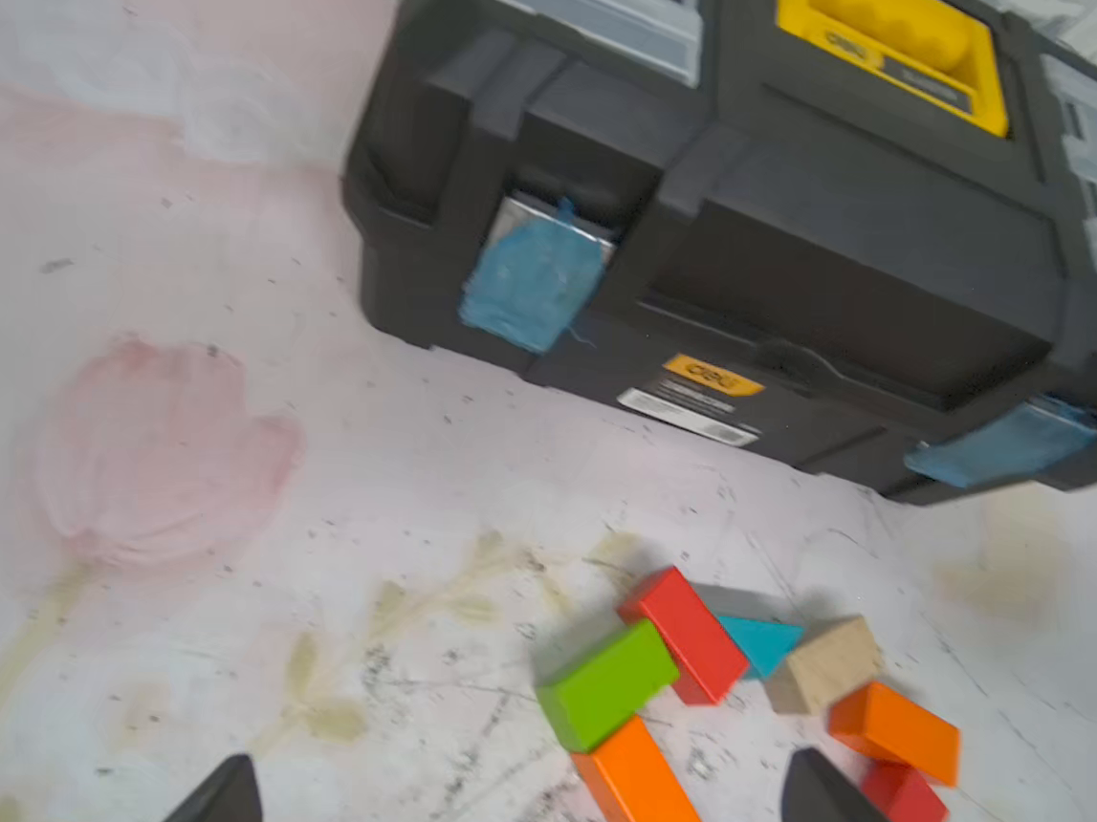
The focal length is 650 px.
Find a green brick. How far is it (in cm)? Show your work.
Pixel: (622, 673)
Edges: (553, 726), (667, 648)
Size in pixels = sqrt((667 - 553)^2 + (726 - 648)^2) = 138 px
Real size ≈ 6.5 cm
Distance = focal length * real size / size in pixels = 650 * 6.5 / 138 = 30.6 cm
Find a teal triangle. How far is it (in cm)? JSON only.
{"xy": [761, 638], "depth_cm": 33.2}
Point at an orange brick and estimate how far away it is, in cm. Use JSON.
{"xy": [641, 796], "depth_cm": 28.5}
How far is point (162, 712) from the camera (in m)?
0.268
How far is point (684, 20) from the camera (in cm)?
23.9
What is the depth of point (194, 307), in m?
0.332
